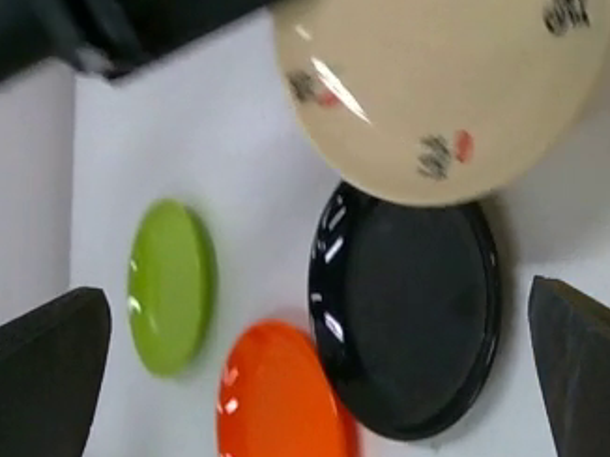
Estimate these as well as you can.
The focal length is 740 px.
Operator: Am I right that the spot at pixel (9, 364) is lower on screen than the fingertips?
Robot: Yep.
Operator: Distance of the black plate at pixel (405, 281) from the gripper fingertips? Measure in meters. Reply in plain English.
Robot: It measures 0.249 m.
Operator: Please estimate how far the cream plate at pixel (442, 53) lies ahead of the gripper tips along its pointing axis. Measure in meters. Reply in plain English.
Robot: 0.149 m along the approach axis.
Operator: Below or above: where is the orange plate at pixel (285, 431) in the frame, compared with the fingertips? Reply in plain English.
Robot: In the frame, the orange plate at pixel (285, 431) is below the fingertips.
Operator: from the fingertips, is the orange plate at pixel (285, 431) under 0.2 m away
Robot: Nope
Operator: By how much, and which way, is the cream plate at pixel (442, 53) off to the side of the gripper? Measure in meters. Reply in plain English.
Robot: Close to 0.044 m right.
